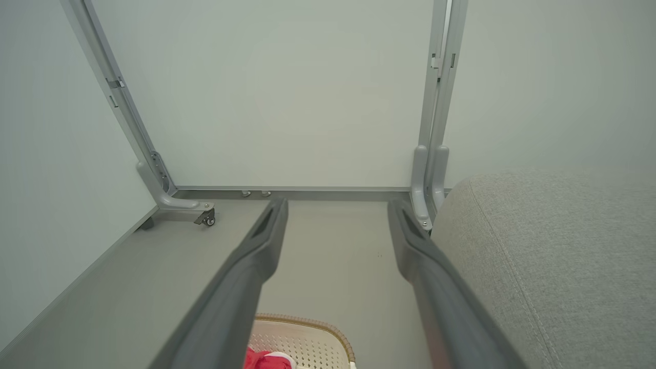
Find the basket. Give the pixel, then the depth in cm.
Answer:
(302, 336), 44.8 cm
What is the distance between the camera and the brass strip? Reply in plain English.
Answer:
I can't answer that: there isn't a brass strip in the photo.
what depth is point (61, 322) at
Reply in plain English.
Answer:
Judging by eye, point (61, 322) is 63.6 cm from the camera.
